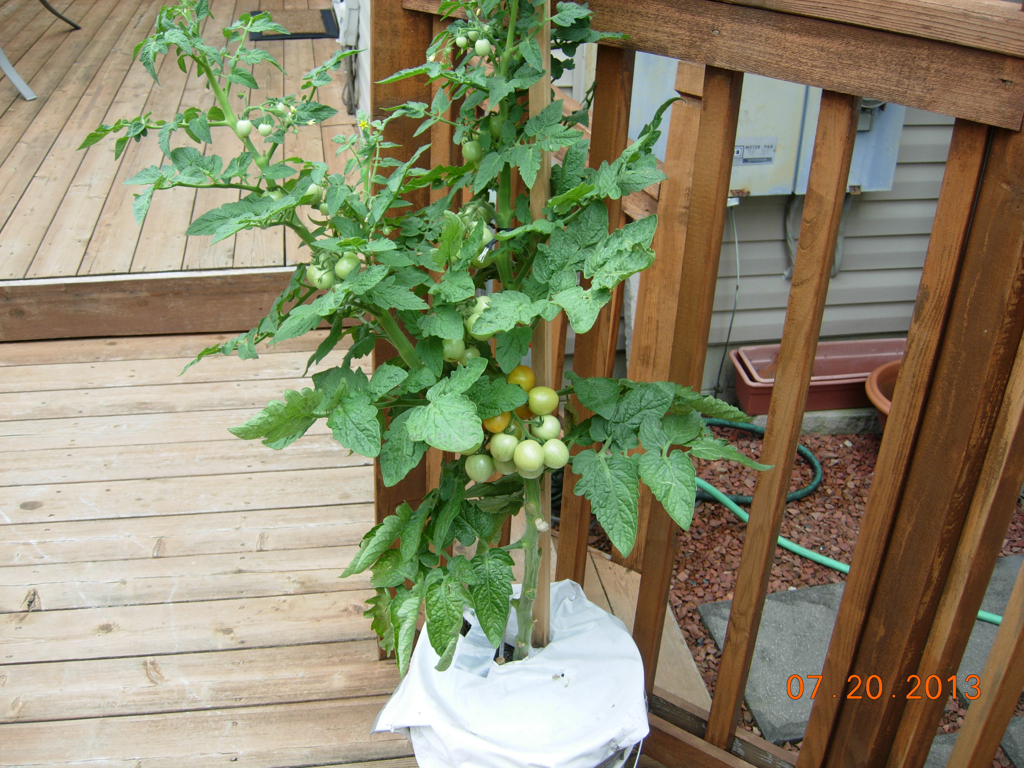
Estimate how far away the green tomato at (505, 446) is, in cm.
125.5
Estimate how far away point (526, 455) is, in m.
1.227
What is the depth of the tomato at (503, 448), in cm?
125.5
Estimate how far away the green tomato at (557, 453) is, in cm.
121.0
